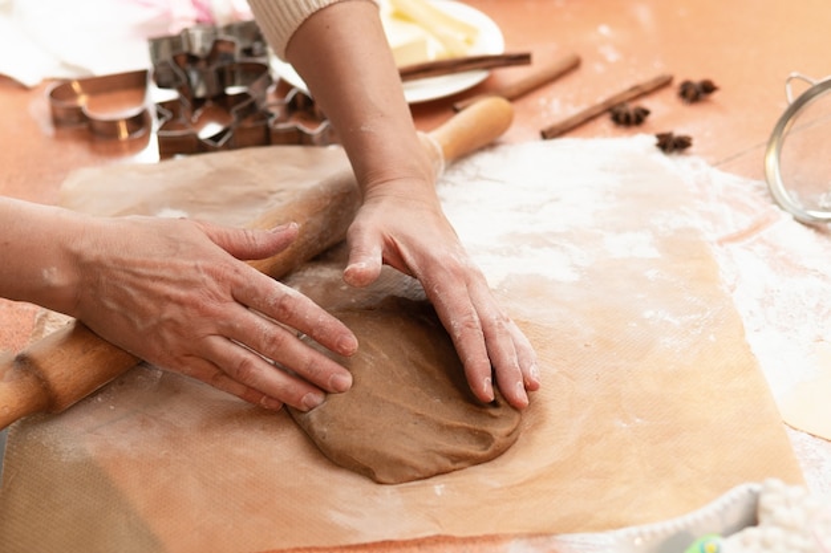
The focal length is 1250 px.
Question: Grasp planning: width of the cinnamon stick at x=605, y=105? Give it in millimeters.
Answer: It measures about 8 mm.

